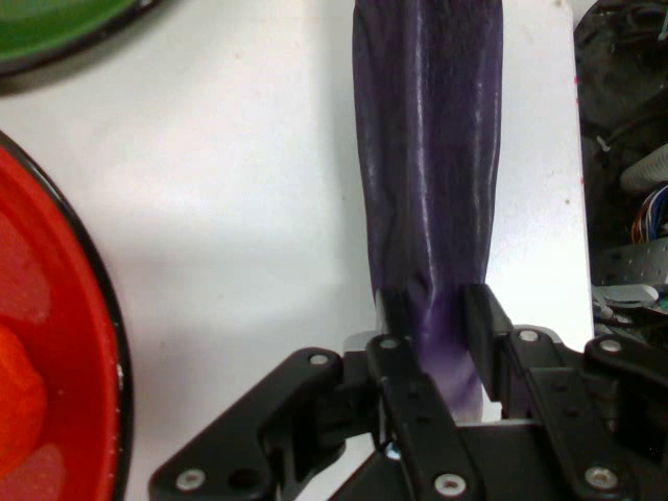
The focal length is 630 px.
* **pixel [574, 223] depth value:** 23.6 centimetres.
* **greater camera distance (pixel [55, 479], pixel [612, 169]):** Pixel [612, 169].
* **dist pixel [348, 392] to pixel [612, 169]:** 61.8 centimetres.
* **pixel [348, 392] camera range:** 14.4 centimetres.
